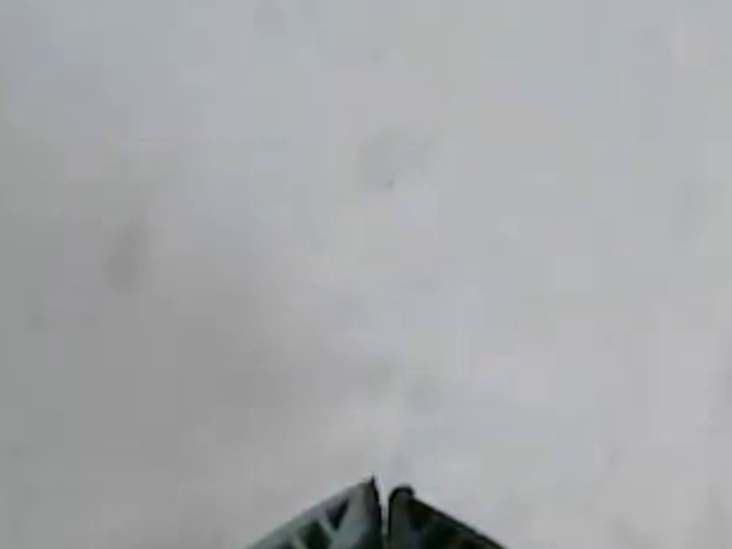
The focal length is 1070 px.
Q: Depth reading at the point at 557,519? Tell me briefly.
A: Roughly 6.0 inches.
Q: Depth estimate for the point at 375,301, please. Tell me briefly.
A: Somewhere near 6.0 inches.
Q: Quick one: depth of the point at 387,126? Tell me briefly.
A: Close to 6.1 inches.
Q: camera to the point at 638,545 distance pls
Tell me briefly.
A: Depth: 6.0 inches.
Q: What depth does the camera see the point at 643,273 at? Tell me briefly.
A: The depth is 6.0 inches.
